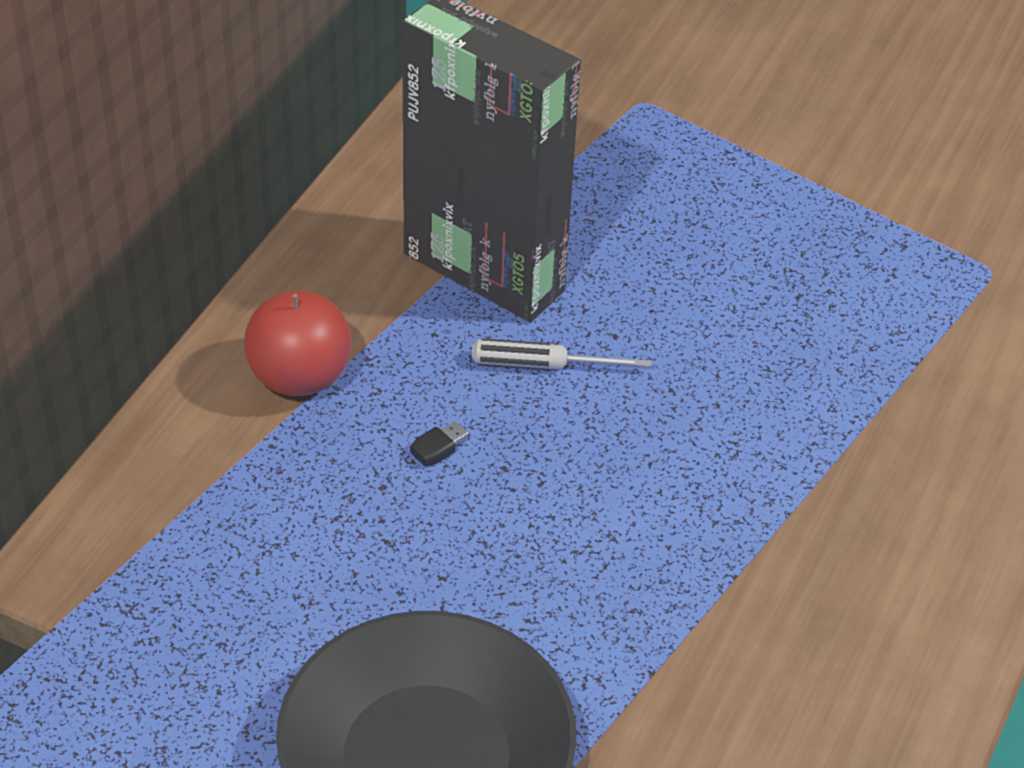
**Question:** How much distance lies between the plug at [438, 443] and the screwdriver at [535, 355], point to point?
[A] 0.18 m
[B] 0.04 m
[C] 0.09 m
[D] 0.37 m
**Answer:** C

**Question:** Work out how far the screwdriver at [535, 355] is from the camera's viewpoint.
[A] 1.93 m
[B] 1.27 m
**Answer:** B

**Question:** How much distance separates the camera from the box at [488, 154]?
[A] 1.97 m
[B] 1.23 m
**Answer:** B

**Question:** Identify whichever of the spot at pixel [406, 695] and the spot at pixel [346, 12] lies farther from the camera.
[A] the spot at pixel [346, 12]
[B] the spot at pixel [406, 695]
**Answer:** A

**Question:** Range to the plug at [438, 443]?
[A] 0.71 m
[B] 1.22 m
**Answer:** B

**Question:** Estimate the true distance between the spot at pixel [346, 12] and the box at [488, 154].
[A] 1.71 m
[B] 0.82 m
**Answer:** B

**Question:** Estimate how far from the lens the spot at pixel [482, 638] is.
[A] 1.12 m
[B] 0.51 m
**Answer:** A

